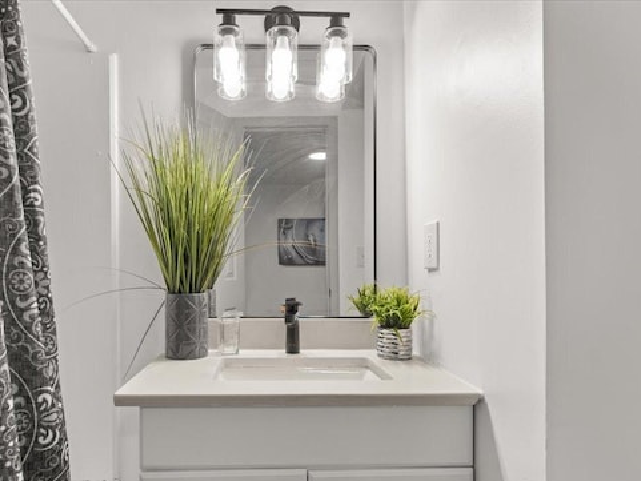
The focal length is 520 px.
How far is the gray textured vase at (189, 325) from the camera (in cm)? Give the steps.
Endpoints: (186, 293), (186, 360)
True size ≈ 19.0 cm
Size in the image = 360 − 293 = 67 px
Depth = focal length × true size ÷ size in the image = 520 × 19.0 ÷ 67 = 147.5 cm
